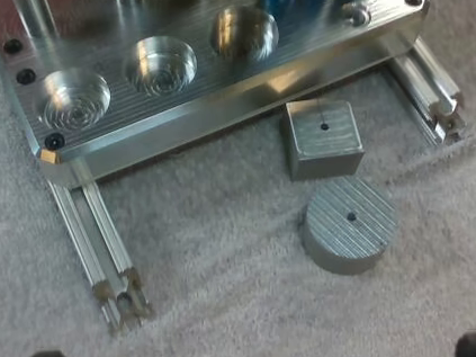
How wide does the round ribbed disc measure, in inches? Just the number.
1.9
